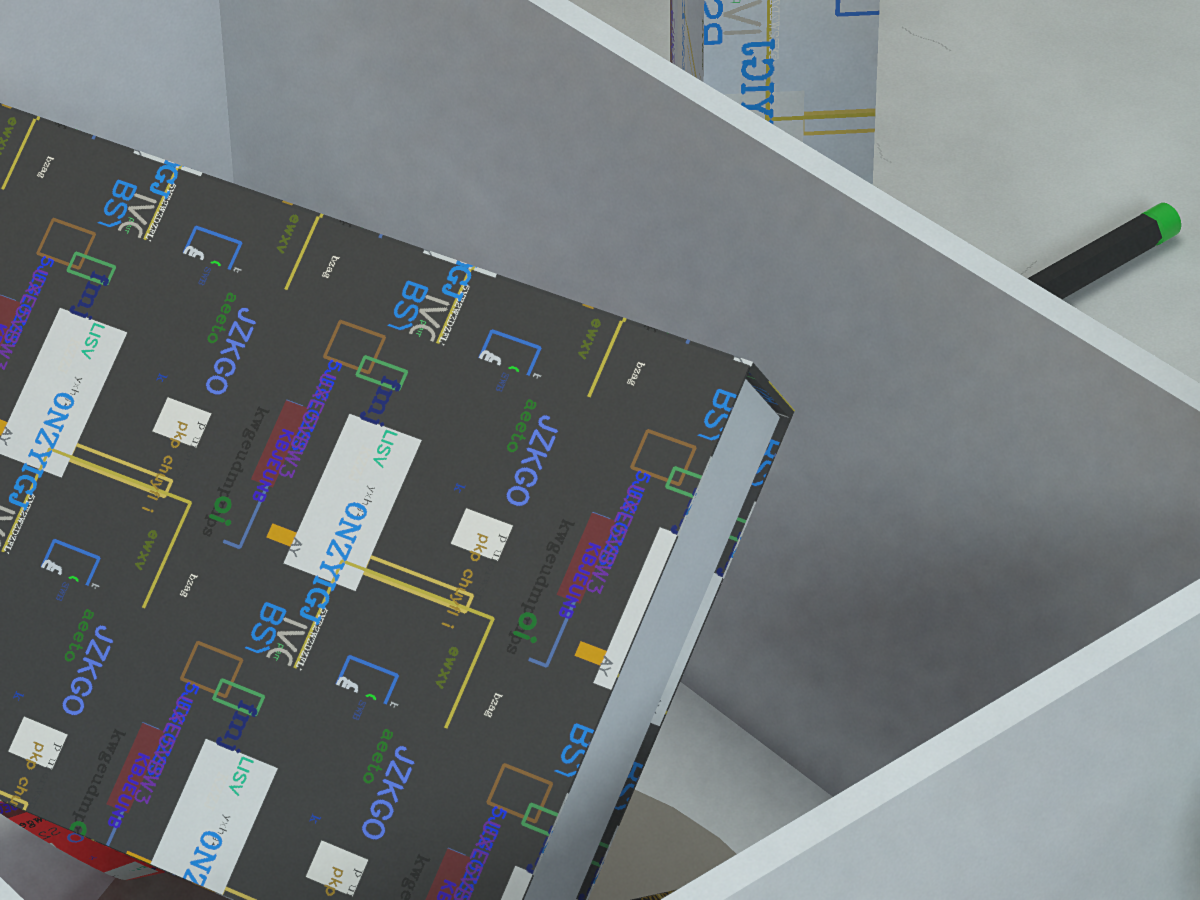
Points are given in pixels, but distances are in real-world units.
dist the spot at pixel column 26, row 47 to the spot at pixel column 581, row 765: 12 inches
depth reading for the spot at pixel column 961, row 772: 26 inches
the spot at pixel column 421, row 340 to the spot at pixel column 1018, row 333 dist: 5 inches
